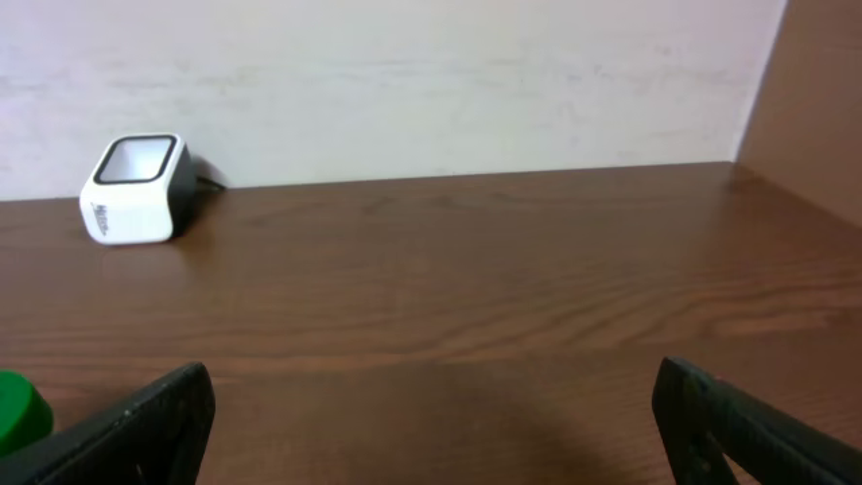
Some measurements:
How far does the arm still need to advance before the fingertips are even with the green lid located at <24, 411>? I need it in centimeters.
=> Looking down the gripper's axis, the fingertips are behind the green lid located at <24, 411> by 7 cm.
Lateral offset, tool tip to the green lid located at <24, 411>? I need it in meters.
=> The sideways correction needed to align the end effector with the green lid located at <24, 411> is 0.18 m left.
